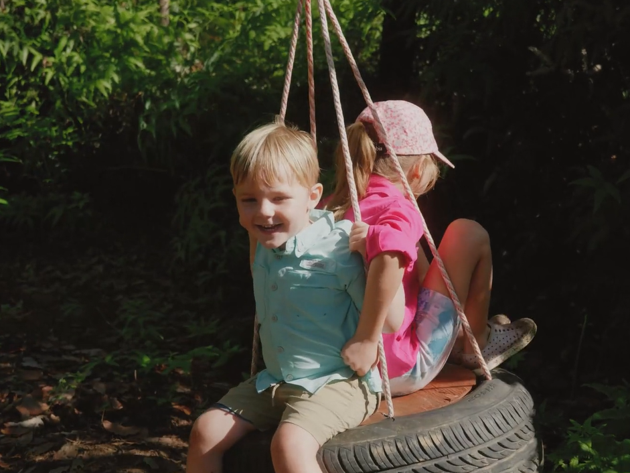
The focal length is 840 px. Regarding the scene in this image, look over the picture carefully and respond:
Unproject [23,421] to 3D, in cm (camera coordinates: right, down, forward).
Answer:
(-158, 100, 459)

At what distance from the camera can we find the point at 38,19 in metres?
7.35

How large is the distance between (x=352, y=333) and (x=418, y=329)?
40cm

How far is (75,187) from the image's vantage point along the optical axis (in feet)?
25.1

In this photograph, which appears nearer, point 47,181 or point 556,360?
point 556,360

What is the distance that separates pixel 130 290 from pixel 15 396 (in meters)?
1.84

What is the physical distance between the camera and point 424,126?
3.05 meters

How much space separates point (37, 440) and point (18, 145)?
3.86 m

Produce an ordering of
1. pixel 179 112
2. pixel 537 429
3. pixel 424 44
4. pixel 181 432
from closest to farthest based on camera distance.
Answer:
pixel 537 429
pixel 181 432
pixel 424 44
pixel 179 112

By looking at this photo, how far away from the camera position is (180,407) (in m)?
4.80

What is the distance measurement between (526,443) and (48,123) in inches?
228

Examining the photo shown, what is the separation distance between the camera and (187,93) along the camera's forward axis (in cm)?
688

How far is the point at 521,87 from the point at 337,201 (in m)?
2.27

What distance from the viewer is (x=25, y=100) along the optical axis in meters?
7.57

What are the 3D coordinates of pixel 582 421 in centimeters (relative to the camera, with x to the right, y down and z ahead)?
(138, 96, 432)

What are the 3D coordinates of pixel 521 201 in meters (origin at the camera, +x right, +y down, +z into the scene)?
(1.23, -0.21, 4.96)

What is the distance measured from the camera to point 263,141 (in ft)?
8.71

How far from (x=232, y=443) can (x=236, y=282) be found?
11.5ft

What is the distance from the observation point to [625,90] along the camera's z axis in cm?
472

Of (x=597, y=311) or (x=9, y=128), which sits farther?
(x=9, y=128)

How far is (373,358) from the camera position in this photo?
266 cm

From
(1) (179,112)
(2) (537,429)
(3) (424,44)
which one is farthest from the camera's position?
(1) (179,112)

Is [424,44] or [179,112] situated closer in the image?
[424,44]
